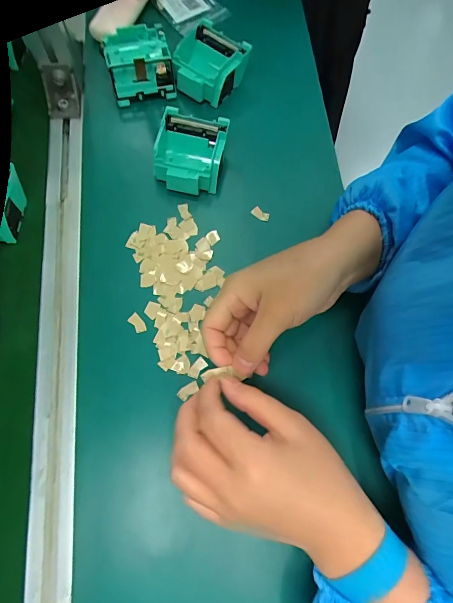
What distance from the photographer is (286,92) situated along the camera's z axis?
477 millimetres

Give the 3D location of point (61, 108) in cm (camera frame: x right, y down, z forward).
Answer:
(-19.2, -22.5, 42.6)

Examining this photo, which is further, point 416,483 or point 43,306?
point 43,306

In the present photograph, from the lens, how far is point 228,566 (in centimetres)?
32.5

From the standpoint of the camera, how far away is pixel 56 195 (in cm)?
40.2

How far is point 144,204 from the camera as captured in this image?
0.40 meters

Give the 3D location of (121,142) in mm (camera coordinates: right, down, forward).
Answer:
(-122, -186, 427)

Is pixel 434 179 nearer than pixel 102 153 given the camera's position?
Yes

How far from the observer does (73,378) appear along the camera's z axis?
34.2 centimetres

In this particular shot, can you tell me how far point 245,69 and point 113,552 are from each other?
0.52 metres

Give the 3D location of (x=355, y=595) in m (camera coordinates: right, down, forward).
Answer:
(0.082, 0.187, 0.232)

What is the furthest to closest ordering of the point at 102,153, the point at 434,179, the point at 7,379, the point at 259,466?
the point at 102,153, the point at 7,379, the point at 434,179, the point at 259,466

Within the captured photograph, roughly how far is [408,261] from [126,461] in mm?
292

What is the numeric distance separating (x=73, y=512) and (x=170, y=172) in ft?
1.09

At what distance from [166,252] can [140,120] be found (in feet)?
0.59

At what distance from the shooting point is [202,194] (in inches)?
15.96

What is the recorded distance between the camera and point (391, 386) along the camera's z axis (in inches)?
10.02

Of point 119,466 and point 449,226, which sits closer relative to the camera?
point 449,226

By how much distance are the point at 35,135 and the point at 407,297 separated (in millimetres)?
441

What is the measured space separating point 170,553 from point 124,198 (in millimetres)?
353

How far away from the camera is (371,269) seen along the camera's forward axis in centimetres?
31.6

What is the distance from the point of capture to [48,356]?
0.35m

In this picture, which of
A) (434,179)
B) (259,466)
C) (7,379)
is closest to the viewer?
(259,466)
